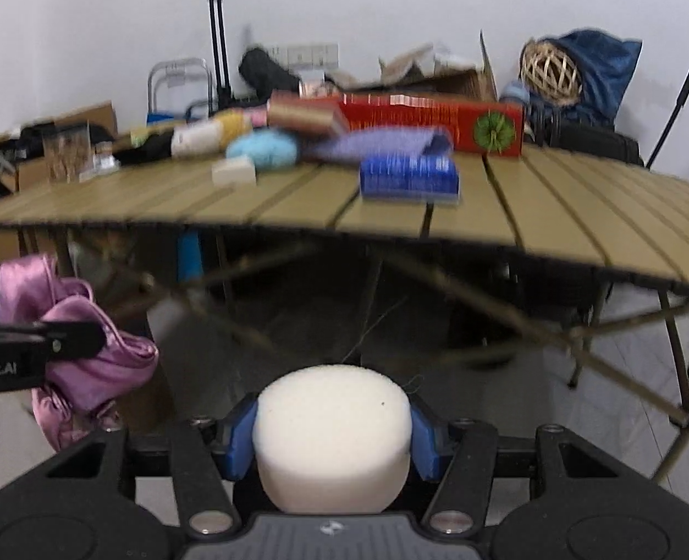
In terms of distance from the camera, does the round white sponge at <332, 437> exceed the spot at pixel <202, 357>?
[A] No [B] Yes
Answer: [A]
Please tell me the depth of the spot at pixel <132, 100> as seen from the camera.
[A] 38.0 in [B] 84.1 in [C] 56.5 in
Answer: [C]
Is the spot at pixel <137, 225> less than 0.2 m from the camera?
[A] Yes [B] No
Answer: [B]
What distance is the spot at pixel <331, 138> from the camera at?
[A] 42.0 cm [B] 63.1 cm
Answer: [A]
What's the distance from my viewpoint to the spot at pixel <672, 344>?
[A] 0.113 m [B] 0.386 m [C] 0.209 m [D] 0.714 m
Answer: [B]
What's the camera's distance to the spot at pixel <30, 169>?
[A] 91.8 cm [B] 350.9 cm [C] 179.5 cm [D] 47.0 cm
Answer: [A]
